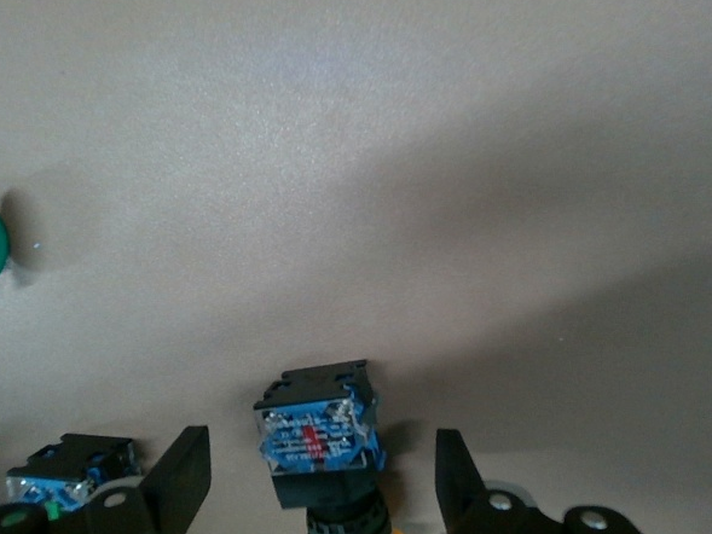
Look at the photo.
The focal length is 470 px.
1. i need the depth for the spot at pixel (166, 370)
Measure in m. Round it. Number only.
0.18
2. So how far away from us is the spot at pixel (492, 517) in this picture? Measure in m. Round it. Number only.
0.10
3. Which is closer to where the photo was taken from, the spot at pixel (342, 323) or the spot at pixel (505, 44)?
spot at pixel (505, 44)
